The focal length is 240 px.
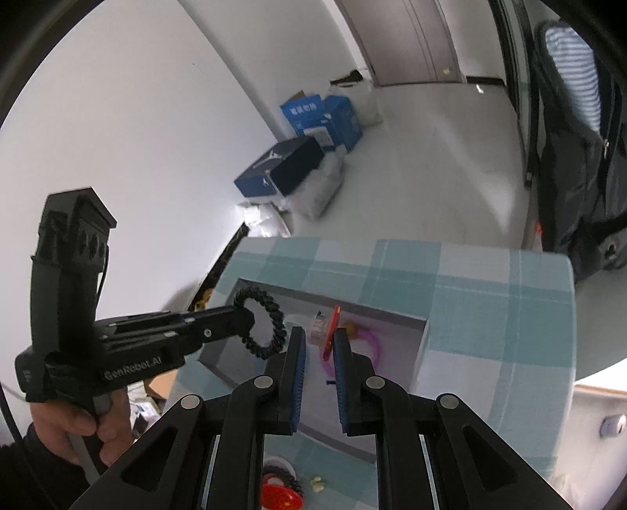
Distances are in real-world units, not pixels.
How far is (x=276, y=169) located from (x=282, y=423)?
93.2 cm

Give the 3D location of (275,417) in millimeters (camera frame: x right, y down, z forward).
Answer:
(-14, 45, 65)

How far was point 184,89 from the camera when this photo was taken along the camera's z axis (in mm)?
671

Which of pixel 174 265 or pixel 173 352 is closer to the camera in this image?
pixel 173 352

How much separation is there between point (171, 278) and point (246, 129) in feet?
2.518

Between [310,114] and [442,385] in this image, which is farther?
[310,114]

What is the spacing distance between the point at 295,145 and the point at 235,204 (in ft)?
1.264

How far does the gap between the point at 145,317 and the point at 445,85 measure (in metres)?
2.292

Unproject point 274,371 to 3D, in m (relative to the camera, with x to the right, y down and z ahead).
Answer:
(-0.017, 0.038, 0.086)

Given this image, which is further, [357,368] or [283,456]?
[283,456]

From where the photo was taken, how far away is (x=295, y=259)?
300mm

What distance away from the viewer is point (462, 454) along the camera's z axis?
0.041 metres

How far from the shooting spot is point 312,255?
291 millimetres

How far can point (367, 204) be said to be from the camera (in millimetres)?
926

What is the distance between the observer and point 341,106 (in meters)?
1.047

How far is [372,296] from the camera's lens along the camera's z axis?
23.1cm

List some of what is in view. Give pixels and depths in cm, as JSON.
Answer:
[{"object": "red clip", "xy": [331, 333], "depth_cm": 11.9}]

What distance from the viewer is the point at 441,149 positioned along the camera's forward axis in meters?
0.936
